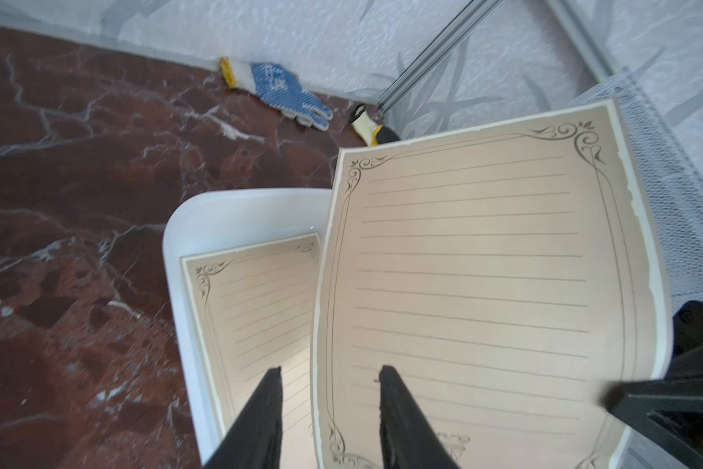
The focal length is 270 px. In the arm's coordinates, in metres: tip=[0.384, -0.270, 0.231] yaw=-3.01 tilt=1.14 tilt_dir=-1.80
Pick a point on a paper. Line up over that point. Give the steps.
Paper: at (491, 282)
Going straight down, the gripper lands at: (189, 394)
Error right in the image ≈ 0.107 m
Error up in the image ≈ 0.051 m
Image right, in the arm's axes = (cos(yaw), sin(yaw)) = (cos(-3.01), sin(-3.01)) = (-0.991, -0.131)
Image up, in the arm's axes = (-sin(yaw), cos(yaw)) = (0.131, -0.991)
Move = error right × image right + error up × image up = 0.107 × (-0.991, -0.131) + 0.051 × (0.131, -0.991) = (-0.099, -0.065) m
Goal = tip + move = (0.384, -0.270) + (-0.099, -0.065) = (0.285, -0.335) m
Length of the move = √((-0.099)² + (-0.065)²) = 0.118 m
Lined up before moving (within 0.02 m)? 0.118 ≥ 0.02, so no
